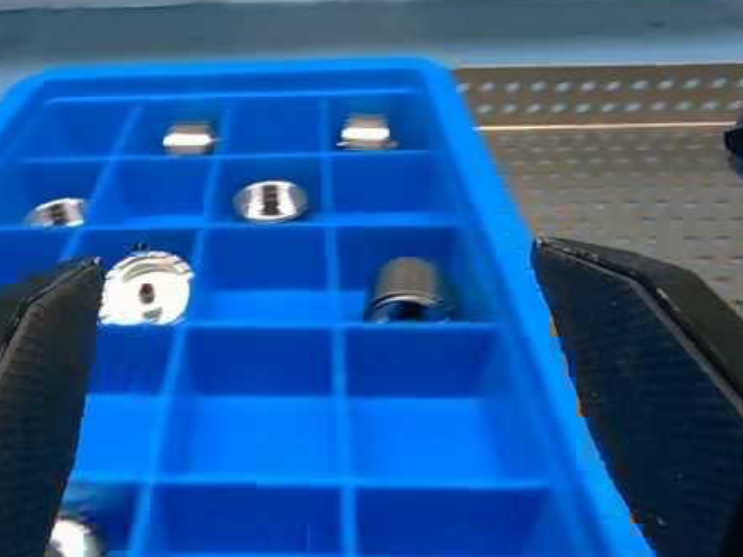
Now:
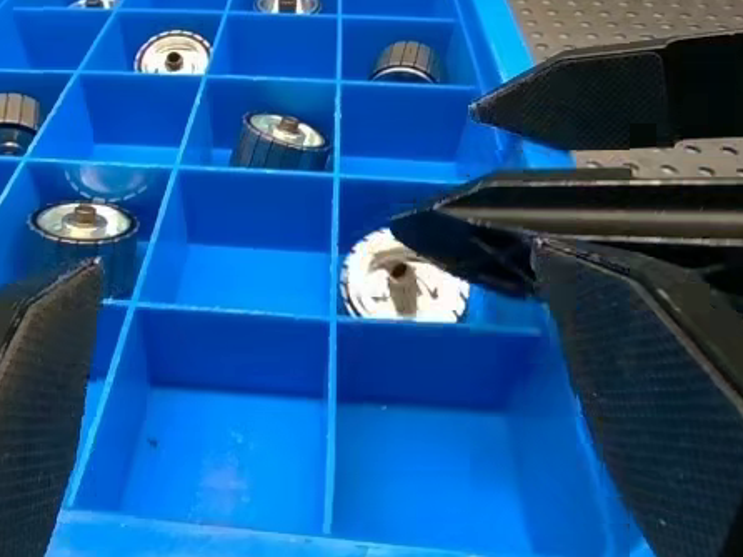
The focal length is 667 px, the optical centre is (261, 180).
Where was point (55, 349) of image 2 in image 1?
on the gripper
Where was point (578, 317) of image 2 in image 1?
on the gripper
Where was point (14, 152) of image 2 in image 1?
out of view
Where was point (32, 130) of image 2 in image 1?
out of view
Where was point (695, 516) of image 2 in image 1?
on the gripper
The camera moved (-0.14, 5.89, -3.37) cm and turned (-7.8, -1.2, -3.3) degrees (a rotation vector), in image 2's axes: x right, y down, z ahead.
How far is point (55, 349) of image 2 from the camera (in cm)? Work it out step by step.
Same point in image 1: it moves with the camera, so can't triangulate
Depth ~ 8.3 cm
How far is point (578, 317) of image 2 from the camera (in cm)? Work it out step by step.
Same point in image 1: it moves with the camera, so can't triangulate
Depth ~ 9.1 cm
